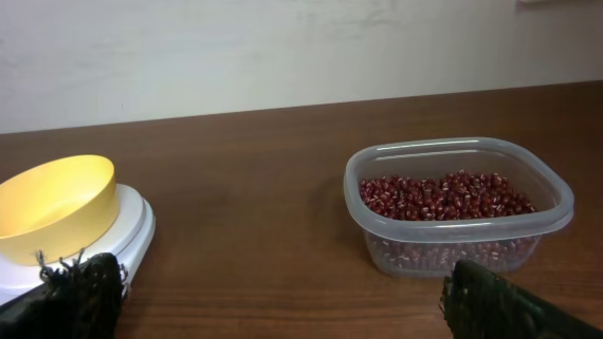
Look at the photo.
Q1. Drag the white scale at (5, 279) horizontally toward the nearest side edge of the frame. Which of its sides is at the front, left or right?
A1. Left.

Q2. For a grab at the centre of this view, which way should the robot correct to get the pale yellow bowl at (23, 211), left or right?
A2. Left.

